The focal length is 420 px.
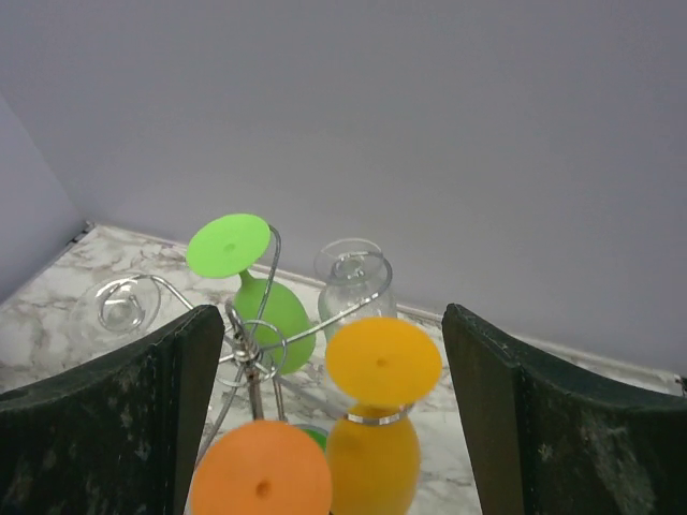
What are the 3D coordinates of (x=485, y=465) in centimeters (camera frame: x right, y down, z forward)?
(3.5, 5.1, 10.5)

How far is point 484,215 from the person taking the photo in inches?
21.49

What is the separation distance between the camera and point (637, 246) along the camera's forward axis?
0.50 m

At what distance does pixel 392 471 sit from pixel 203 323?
0.23m

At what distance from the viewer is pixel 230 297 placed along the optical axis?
760mm

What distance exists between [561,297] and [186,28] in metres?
0.61

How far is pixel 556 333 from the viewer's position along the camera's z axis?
657 mm

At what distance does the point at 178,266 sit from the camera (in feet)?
2.69

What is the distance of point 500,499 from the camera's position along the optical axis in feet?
0.31

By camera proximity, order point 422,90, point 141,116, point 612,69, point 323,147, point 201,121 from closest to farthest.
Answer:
1. point 612,69
2. point 422,90
3. point 323,147
4. point 201,121
5. point 141,116

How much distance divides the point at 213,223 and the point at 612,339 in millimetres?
594

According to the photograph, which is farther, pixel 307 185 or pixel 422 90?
pixel 307 185

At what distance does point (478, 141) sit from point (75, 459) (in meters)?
0.48

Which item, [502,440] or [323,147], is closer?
[502,440]

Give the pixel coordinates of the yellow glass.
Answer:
(384, 359)

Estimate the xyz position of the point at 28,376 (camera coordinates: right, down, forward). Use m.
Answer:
(-0.507, 0.184, 0.661)

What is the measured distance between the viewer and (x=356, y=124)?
0.51 metres

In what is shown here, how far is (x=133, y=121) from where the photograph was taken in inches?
26.05
